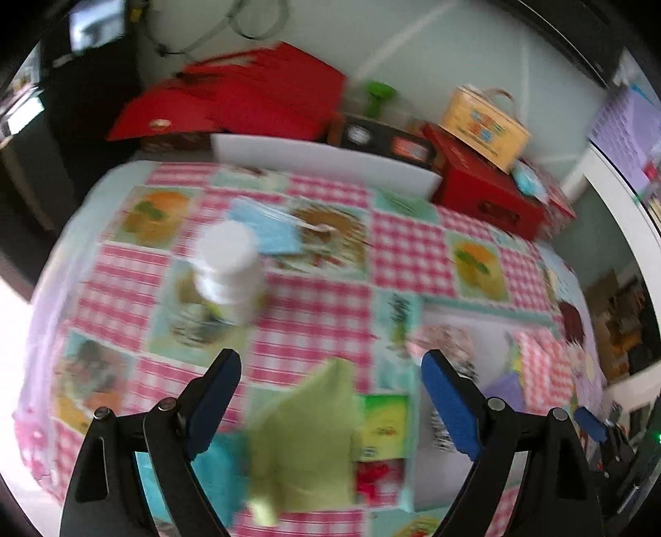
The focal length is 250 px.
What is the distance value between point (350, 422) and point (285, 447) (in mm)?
66

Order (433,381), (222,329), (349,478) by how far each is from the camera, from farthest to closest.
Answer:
(222,329) → (349,478) → (433,381)

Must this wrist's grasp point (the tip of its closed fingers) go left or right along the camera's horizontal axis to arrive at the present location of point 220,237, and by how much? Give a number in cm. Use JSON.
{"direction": "left", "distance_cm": 8.0}

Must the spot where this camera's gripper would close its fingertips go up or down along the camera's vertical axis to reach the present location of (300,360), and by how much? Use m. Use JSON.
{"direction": "down", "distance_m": 0.040}

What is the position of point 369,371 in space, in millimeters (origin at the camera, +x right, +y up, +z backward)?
(41, -89, -246)

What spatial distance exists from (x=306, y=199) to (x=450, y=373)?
1.013ft

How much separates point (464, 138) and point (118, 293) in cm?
73.8

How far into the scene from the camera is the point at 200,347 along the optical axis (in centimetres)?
22.7

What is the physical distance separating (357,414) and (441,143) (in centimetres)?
57.0

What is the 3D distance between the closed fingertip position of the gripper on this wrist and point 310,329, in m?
0.131

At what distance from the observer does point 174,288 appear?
24.9cm

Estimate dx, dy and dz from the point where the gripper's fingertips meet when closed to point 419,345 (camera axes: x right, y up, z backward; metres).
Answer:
(0.083, -0.022, -0.088)

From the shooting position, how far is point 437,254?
34.2 centimetres

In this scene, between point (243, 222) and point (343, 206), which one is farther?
point (343, 206)

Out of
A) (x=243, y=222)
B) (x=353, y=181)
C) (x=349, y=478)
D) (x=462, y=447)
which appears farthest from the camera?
(x=353, y=181)

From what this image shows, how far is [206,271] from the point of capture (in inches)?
6.41

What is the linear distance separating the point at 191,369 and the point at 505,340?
391mm

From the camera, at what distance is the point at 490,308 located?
28.3 centimetres

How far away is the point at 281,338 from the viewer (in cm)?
24.9

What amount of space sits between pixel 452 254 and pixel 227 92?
1.468ft

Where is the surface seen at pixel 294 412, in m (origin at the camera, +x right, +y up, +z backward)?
(-0.032, -0.116, -0.207)

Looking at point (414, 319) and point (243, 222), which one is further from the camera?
point (243, 222)

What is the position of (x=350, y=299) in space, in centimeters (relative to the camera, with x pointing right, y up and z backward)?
(2.4, -1.7, -28.4)

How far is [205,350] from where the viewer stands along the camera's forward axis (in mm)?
227

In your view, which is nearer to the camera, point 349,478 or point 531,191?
point 349,478

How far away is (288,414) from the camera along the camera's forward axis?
20.5 centimetres

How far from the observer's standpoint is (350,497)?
0.176 m
